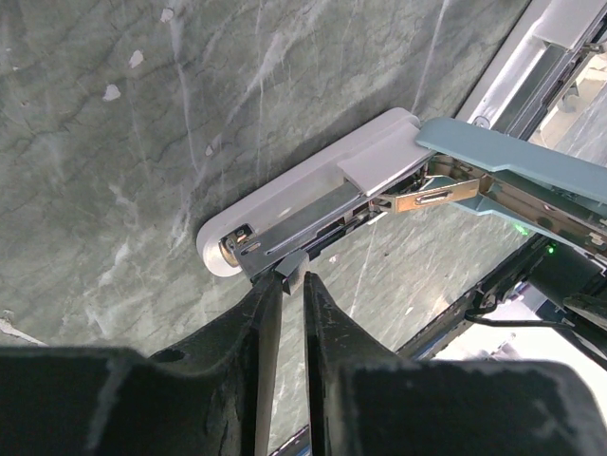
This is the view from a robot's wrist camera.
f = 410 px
Q: At what distance from the camera does the point at (425, 179) appear, in cm? Just the number.
A: 16
Q: I'm wondering how far the point at (65, 292) is from the point at (519, 129). Use cm. Just the number.
A: 20
Q: Which is closer to the camera if you compare the point at (519, 129) and the point at (34, 217)?
A: point at (34, 217)
